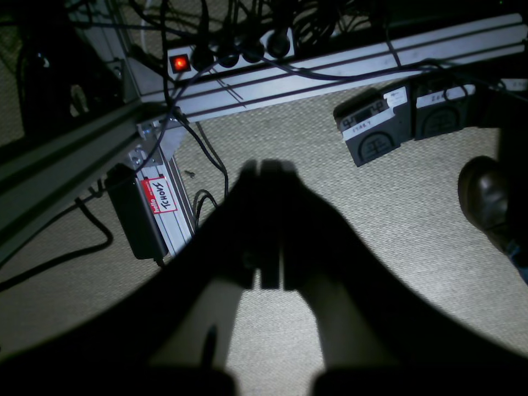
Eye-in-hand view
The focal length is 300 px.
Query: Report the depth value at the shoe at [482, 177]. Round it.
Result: Around 62 cm.
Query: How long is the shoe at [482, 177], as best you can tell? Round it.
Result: It measures roughly 19 cm.
